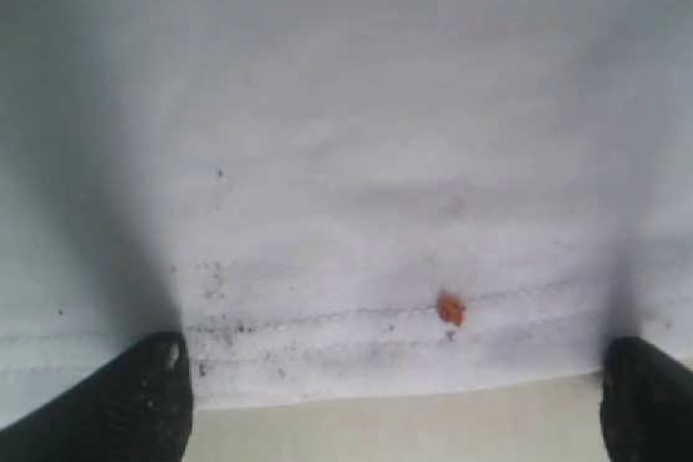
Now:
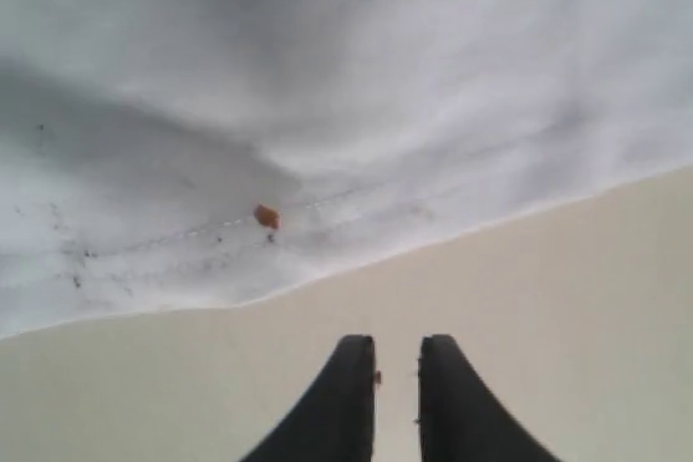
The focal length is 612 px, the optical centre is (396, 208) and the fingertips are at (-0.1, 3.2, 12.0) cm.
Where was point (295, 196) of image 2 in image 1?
[488, 285]
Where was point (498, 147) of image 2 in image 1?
out of view
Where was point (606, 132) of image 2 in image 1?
out of view
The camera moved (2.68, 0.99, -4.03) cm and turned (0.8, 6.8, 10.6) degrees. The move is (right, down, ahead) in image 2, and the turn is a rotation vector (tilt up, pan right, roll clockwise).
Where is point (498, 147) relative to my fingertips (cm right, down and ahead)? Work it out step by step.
In image 1: out of view, so can't triangulate
Estimated depth ≈ 16.9 cm
Right of the camera = (x - centre x) × depth / focal length = (498 - 396) × 16.9 / 612 = 2.8 cm
Down from the camera = (y - centre y) × depth / focal length = (147 - 208) × 16.9 / 612 = -1.7 cm
From the fingertips = (right, down, depth) - fingertips = (2.8, -1.7, 16.9) - (-0.1, 3.2, 12.0) = (2.9, -4.9, 4.9) cm
Between the fingers? no
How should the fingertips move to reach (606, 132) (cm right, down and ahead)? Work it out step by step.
In image 1: out of view, so can't triangulate
Estimated depth ≈ 17.6 cm
Right of the camera = (x - centre x) × depth / focal length = (606 - 396) × 17.6 / 612 = 6.0 cm
Down from the camera = (y - centre y) × depth / focal length = (132 - 208) × 17.6 / 612 = -2.2 cm
From the fingertips = (right, down, depth) - fingertips = (6.0, -2.2, 17.6) - (-0.1, 3.2, 12.0) = (6.1, -5.4, 5.6) cm
Between the fingers? no
